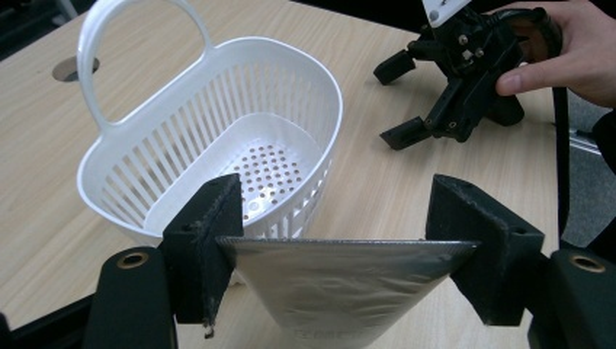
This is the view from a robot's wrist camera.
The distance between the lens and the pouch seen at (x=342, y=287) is 7.6 centimetres.
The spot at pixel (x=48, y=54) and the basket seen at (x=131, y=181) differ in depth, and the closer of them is the basket seen at (x=131, y=181).
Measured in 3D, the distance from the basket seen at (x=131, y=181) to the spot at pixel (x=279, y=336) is 14.0 centimetres.
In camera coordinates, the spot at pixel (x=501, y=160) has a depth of 30.2 centimetres.
